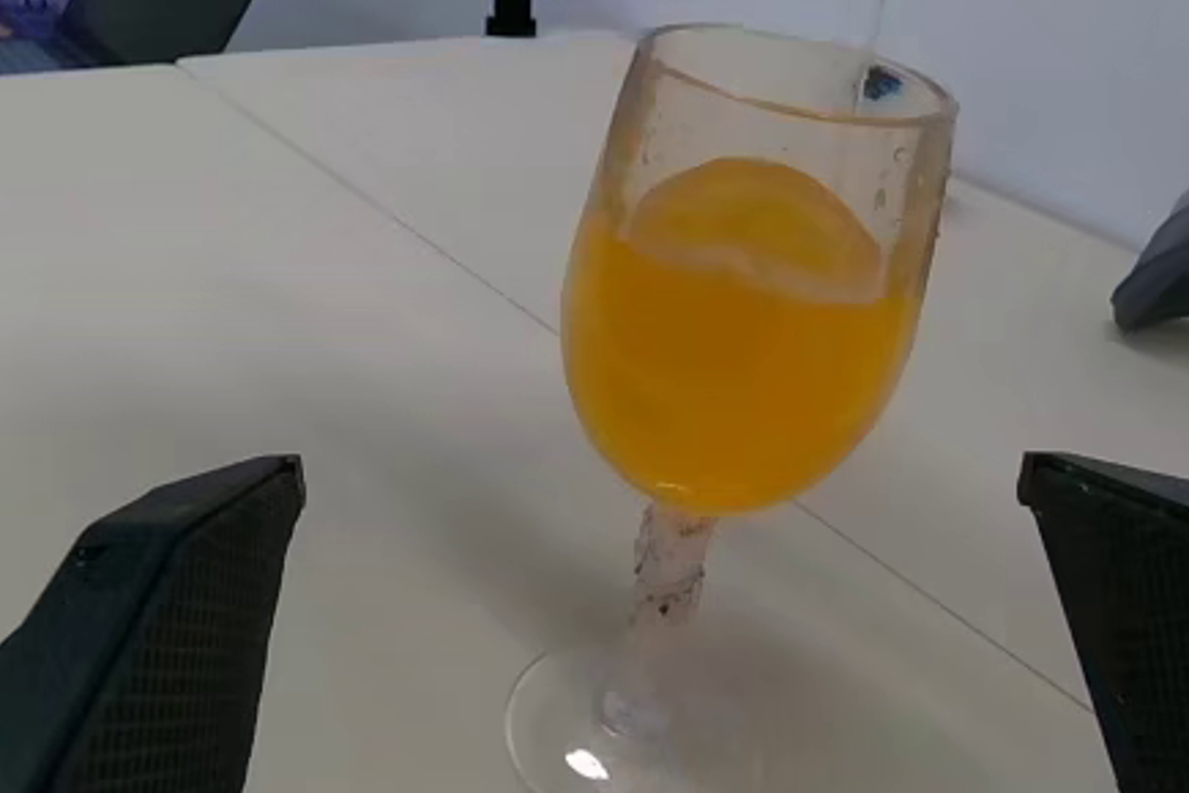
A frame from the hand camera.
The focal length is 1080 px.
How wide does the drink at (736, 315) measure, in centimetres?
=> Somewhere near 6.5 centimetres.
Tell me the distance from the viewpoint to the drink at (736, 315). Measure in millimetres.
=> Around 190 millimetres.
